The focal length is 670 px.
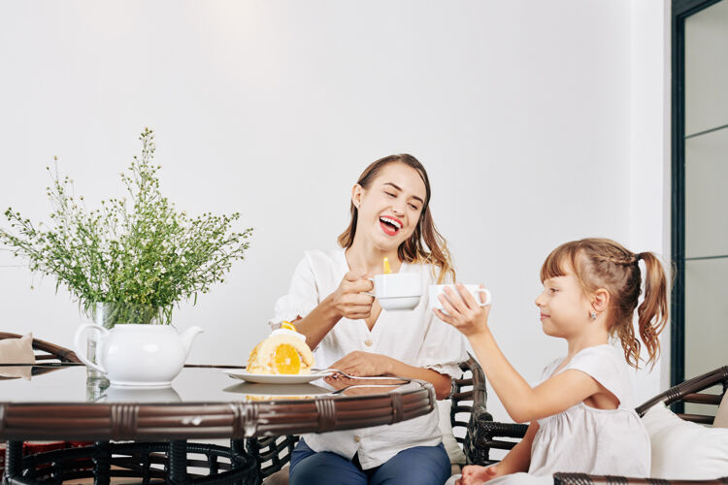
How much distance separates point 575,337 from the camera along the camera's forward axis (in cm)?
154

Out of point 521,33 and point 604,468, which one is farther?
point 521,33

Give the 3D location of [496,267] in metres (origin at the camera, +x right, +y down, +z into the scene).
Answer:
(0.67, 0.12, 3.39)

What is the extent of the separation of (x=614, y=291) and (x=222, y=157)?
190 centimetres

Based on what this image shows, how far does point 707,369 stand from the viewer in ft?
10.8

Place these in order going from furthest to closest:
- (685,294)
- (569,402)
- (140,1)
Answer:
(685,294) > (140,1) > (569,402)

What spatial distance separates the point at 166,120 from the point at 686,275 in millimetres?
2617

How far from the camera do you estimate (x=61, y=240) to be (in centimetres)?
141

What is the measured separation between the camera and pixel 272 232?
2.98 m

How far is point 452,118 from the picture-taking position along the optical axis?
11.1ft

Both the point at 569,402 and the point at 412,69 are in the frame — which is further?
the point at 412,69

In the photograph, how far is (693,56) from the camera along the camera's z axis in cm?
347

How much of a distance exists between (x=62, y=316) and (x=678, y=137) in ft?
10.0

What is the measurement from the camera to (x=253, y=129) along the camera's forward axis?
301 cm

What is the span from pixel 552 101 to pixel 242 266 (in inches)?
74.5

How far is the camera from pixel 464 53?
3.43m

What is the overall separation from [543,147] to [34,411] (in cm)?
316

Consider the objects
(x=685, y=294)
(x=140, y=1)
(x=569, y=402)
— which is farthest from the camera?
(x=685, y=294)

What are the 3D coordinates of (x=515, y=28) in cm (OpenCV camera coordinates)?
(80, -113, 355)

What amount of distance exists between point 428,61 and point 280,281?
4.38 ft

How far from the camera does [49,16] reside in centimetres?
276

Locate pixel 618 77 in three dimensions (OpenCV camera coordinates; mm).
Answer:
(1414, -918, 3744)

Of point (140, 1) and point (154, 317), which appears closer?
point (154, 317)
